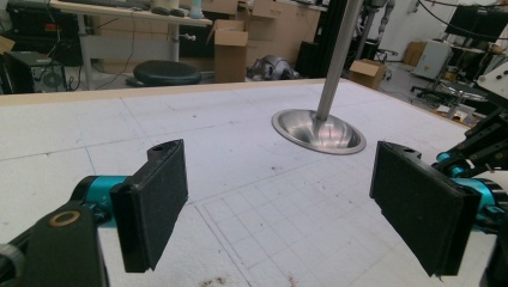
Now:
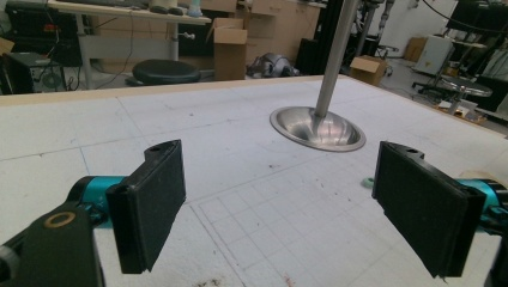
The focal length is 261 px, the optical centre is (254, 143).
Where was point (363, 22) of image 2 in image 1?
[363, 25]
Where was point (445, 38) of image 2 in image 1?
[443, 43]
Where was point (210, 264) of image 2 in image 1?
[215, 263]
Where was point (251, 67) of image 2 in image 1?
[251, 69]
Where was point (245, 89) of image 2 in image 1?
[246, 91]
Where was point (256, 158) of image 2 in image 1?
[259, 160]
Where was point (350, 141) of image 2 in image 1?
[350, 144]
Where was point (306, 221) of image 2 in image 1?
[308, 222]
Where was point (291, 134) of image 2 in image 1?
[293, 136]
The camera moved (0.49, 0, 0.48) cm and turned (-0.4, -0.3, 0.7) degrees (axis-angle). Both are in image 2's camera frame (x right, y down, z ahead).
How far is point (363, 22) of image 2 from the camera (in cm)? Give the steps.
In image 1: (363, 25)
Lens distortion: small
With the camera's turn undone = (363, 25) rotated by (0.4, 0.3, -0.7) degrees = (363, 21)
Disparity in y = 21 − 22 = -1 px, too small to triangulate
Depth by eye ≈ 337.8 cm
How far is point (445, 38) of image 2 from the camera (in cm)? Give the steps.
In image 1: (443, 43)
Lens distortion: small
With the camera's turn undone = (443, 43) rotated by (0.4, 0.3, -0.7) degrees = (444, 38)
Disparity in x = 444 − 445 = -1 px, too small to triangulate
Depth by eye ≈ 334.5 cm
